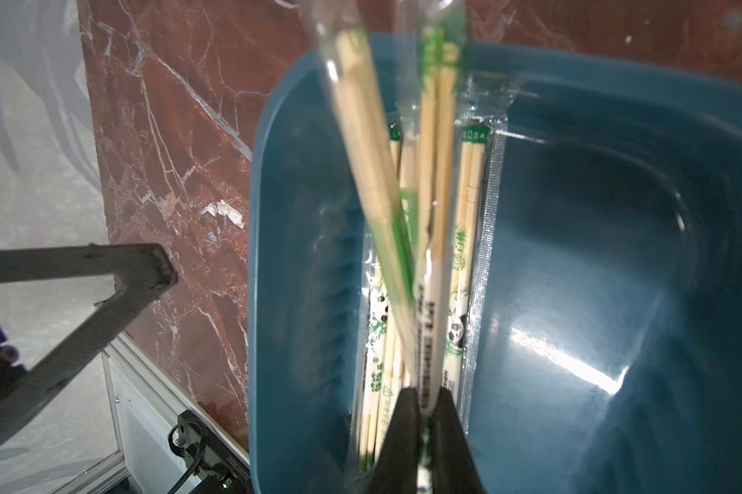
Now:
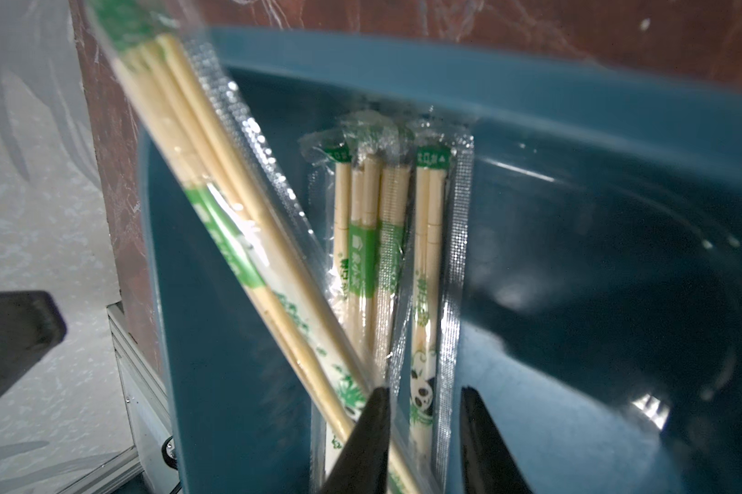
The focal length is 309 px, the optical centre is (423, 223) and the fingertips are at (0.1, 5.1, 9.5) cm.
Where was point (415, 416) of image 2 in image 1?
[448, 348]
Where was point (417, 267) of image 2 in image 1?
[457, 222]
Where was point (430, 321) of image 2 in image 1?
[465, 267]
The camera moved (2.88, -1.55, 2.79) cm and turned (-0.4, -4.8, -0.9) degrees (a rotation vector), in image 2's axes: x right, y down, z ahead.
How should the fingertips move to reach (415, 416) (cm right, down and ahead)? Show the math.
Same point in image 1: (448, 348)
Lens distortion: small
Corrected for the turn = (448, 348) rotated by (0.4, 4.8, 0.9) degrees = (472, 347)
Parallax in y = 347 - 416 = -69 px
Pixels from centre = 347 - 223 = 124 px
Depth = (focal length * move down - pixels from centre * move ahead) / parallax = (309 * (-1.55) - 124 * 2.79) / (-69) = (-478.95 - 345.96) / (-69) = -824.91 / (-69) = 12.0 cm
Right of the camera ~ -0.3 cm
Down from the camera ~ 7.0 cm
Offset = (right, down, depth) - fingertips = (-0.3, 7.0, 12.0) - (0.1, 5.1, 9.5) = (-0.4, 1.9, 2.5) cm
Between the fingers? no
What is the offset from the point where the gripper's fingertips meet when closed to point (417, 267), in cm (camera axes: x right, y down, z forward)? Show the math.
Same point in image 1: (457, 222)
Lens distortion: small
Corrected for the turn = (457, 222) rotated by (0.4, 4.8, 0.9) degrees = (484, 221)
Parallax in x = 484 - 417 = 67 px
Pixels from centre = 484 - 423 = 61 px
Depth = (focal length * move right - pixels from centre * move ahead) / parallax = (309 * 2.88 - 61 * 2.79) / 67 = (889.92 - 170.19) / 67 = 719.73 / 67 = 10.7 cm
Right of the camera = (x - centre x) * depth / focal length = (417 - 423) * 10.7 / 309 = -0.2 cm
Down from the camera = (y - centre y) * depth / focal length = (267 - 223) * 10.7 / 309 = 1.5 cm
Offset = (right, down, depth) - fingertips = (-0.2, 1.5, 10.7) - (0.1, 5.1, 9.5) = (-0.3, -3.6, 1.2) cm
Between the fingers? no
